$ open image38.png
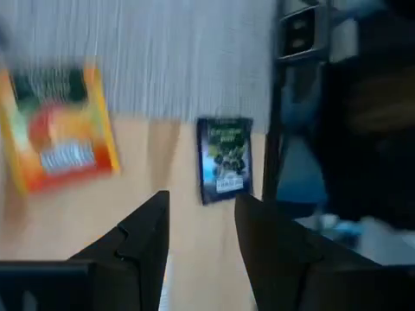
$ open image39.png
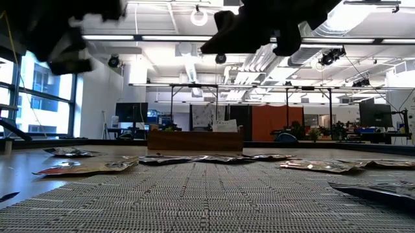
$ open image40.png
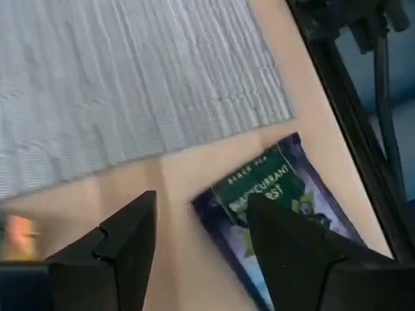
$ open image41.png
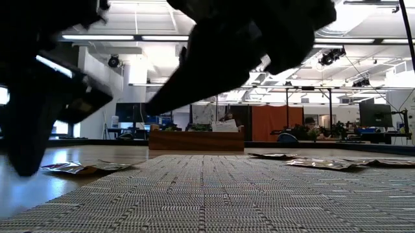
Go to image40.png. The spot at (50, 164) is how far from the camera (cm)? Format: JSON {"answer_cm": 10.8}
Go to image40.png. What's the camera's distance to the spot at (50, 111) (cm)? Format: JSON {"answer_cm": 11.3}
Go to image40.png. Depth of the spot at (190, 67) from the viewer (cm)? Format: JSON {"answer_cm": 13.9}
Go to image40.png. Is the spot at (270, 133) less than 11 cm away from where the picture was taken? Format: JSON {"answer": false}
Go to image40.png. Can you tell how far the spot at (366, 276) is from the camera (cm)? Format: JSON {"answer_cm": 5.2}
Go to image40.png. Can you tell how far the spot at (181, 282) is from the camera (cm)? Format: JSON {"answer_cm": 11.3}
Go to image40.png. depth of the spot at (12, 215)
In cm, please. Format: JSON {"answer_cm": 9.9}
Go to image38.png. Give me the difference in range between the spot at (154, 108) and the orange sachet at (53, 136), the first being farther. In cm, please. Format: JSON {"answer_cm": 4.5}
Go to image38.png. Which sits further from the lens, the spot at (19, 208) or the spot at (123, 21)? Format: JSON {"answer": "spot at (123, 21)"}
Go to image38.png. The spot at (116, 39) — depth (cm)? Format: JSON {"answer_cm": 18.9}
